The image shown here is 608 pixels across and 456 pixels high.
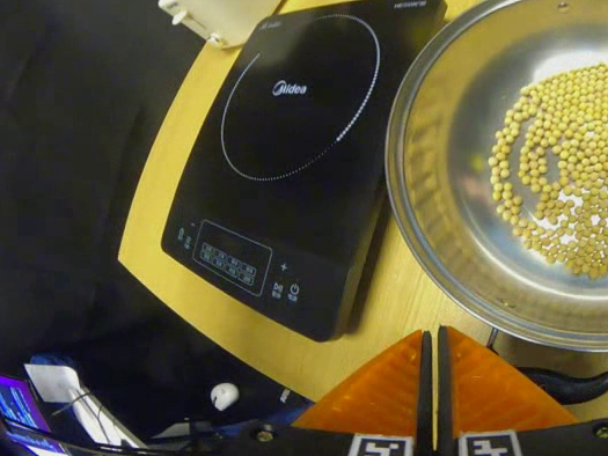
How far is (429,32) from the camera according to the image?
26.0cm

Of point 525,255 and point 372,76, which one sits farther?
point 372,76

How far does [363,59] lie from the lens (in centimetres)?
29.7

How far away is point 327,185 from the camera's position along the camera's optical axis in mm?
294

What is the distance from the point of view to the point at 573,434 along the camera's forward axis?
0.056 metres

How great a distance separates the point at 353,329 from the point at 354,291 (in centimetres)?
5.1

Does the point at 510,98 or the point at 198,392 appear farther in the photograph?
the point at 198,392

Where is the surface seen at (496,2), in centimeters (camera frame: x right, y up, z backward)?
(13.5, 19.8, -20.7)

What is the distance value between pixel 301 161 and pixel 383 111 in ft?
0.281

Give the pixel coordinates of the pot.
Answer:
(437, 171)

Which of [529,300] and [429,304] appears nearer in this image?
[529,300]

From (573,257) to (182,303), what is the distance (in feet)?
1.502

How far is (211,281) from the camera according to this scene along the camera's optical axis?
370 mm

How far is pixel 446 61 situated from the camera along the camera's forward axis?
0.794ft

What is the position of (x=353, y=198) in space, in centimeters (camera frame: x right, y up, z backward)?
(3.7, 2.5, -27.7)

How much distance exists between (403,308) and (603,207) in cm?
17.6

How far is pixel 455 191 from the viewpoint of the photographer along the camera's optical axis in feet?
0.837

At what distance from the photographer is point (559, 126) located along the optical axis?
0.220 meters
